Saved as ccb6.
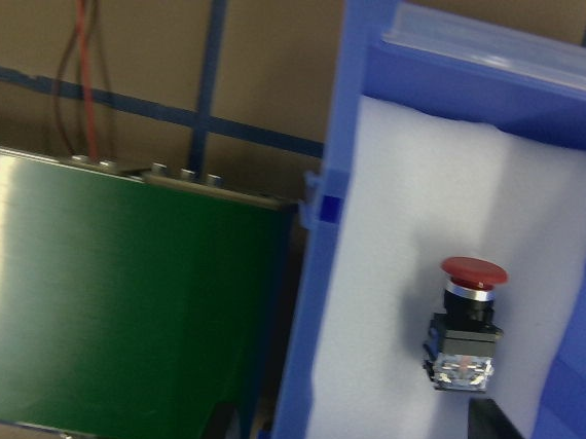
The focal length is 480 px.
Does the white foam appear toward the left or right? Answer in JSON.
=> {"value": "right"}
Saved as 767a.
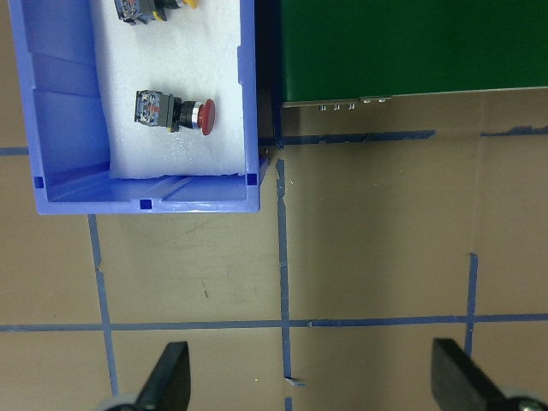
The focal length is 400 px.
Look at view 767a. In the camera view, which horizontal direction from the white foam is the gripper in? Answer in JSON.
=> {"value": "right"}
